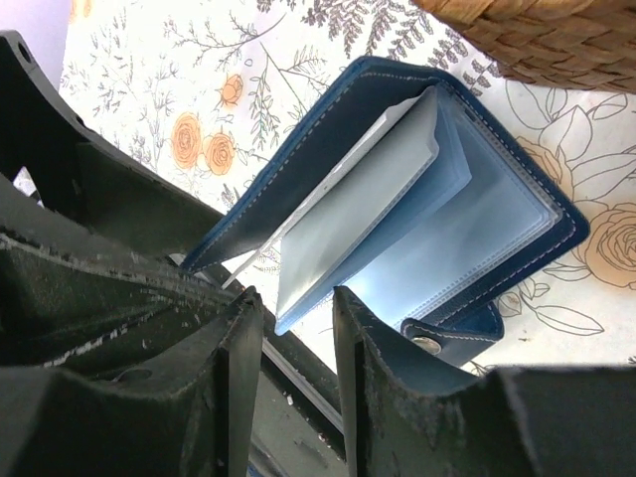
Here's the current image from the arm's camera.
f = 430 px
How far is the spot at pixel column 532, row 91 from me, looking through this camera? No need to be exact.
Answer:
Looking through the camera, the spot at pixel column 532, row 91 is about 154 millimeters away.
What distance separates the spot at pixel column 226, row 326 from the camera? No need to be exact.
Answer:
By my estimate, the spot at pixel column 226, row 326 is 103 millimeters from the camera.
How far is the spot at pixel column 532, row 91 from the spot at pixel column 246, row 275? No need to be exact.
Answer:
The spot at pixel column 532, row 91 and the spot at pixel column 246, row 275 are 173 millimeters apart.
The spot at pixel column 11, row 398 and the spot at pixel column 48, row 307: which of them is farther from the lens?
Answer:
Between the spot at pixel column 48, row 307 and the spot at pixel column 11, row 398, the one that lies farther from the camera is the spot at pixel column 48, row 307.
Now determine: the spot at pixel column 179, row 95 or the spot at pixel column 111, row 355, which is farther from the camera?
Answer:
Of the spot at pixel column 179, row 95 and the spot at pixel column 111, row 355, the more distant from the viewpoint is the spot at pixel column 179, row 95.
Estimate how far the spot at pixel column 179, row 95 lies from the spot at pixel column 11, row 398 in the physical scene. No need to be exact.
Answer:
As the crow flies, the spot at pixel column 11, row 398 to the spot at pixel column 179, row 95 is 298 millimeters.
